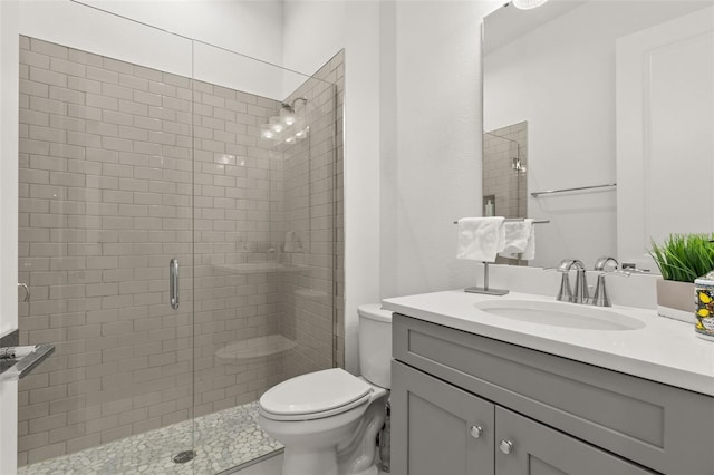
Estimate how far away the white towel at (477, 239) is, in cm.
141.6
